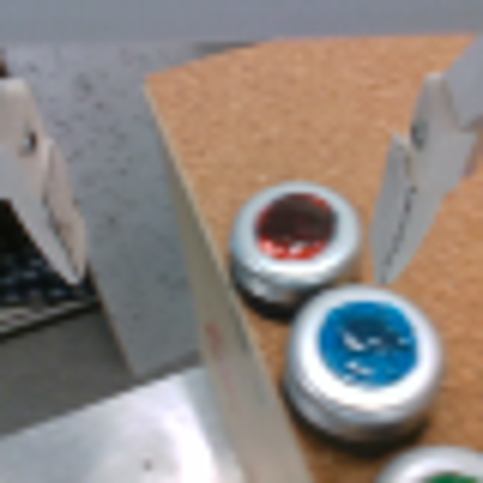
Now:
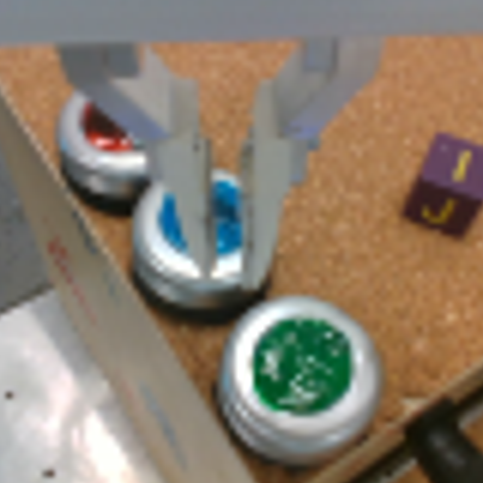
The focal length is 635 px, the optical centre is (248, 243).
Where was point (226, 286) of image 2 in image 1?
[378, 421]
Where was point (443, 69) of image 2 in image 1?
out of view
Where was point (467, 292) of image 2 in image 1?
out of view
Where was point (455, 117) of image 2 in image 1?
out of view
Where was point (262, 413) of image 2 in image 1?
out of view
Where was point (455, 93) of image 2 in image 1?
out of view
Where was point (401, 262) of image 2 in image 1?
out of view
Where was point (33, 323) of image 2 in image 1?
[180, 396]
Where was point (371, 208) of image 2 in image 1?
out of view
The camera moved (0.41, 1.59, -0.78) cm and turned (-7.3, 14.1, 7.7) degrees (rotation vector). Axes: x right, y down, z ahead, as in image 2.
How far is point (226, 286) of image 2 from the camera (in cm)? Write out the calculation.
Match in image 1: (378, 421)
Lens distortion: small
Without the rotation = (378, 421) rotated by (7.3, -14.1, -7.7) degrees = (235, 325)
Disparity in y = 325 − 286 = 39 px
Pixels from centre = 325 − 243 = 82 px
Depth = (focal length × move down − pixels from centre × move ahead) / disparity = (635 × 1.59 − 82 × (-0.78)) / 39 = (1009.65 − (-63.96)) / 39 = 1073.61 / 39 = 27.5 cm
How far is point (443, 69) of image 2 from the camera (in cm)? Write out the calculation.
Match in image 1: out of view, so can't triangulate
Depth ≈ 40.8 cm
